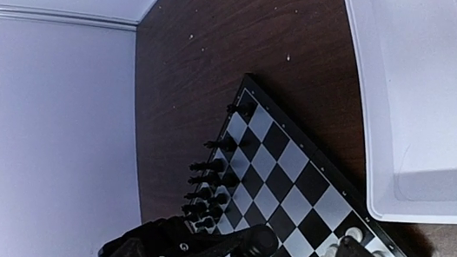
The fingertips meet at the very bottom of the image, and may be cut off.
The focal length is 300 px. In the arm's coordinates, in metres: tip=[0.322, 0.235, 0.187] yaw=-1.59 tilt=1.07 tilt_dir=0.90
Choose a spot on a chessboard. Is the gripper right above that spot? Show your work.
Chessboard: at (277, 181)
Spot straight below the gripper: (425, 186)
Gap right in the picture ≈ -0.153 m
Gap up in the picture ≈ -0.001 m
Picture right, in the arm's axes = (cos(yaw), sin(yaw)) = (cos(-1.59), sin(-1.59)) = (-0.019, -1.000)
Picture up, in the arm's axes = (-sin(yaw), cos(yaw)) = (1.000, -0.019)
Move = gap right × picture right + gap up × picture up = -0.153 × (-0.019, -1.000) + (-0.001) × (1.000, -0.019) = (0.002, 0.153) m
New position = tip + move = (0.322, 0.235) + (0.002, 0.153) = (0.324, 0.388) m
Length of the move = √(0.002² + 0.153²) = 0.153 m
Lined up (within 0.02 m)? 0.153 ≥ 0.02, so no
